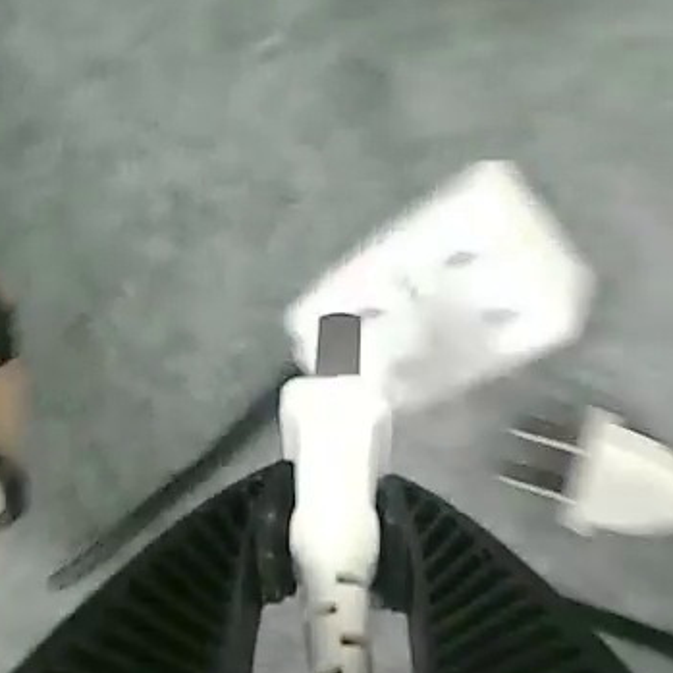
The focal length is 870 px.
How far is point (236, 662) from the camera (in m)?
0.099
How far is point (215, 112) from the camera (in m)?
0.171
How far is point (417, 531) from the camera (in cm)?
12.1
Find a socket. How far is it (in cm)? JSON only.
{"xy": [473, 286], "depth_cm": 15.7}
